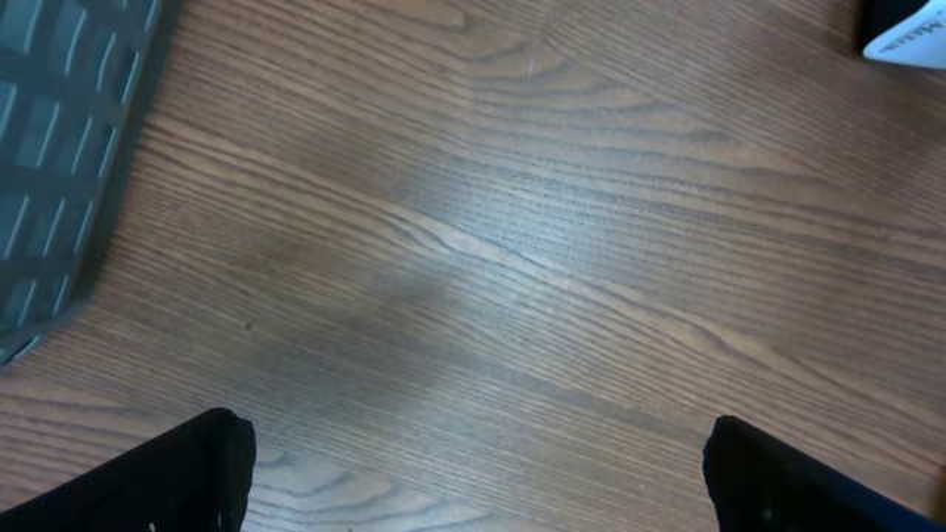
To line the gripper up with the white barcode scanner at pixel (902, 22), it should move 10 inches to the right and 3 inches up.
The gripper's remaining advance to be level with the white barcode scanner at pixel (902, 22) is 10 inches.
